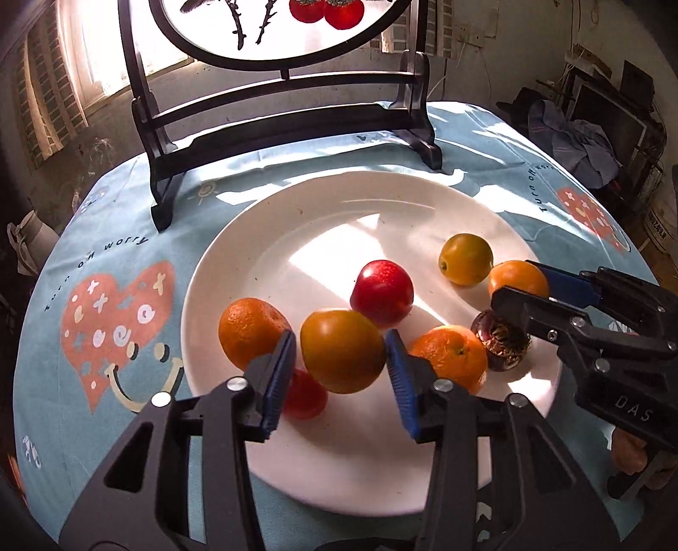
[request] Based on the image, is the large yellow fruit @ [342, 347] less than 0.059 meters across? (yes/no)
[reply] Yes.
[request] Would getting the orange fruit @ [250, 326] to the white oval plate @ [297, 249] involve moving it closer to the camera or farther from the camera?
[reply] Farther.
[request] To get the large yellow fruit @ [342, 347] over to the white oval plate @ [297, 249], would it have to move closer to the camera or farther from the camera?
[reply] Farther.
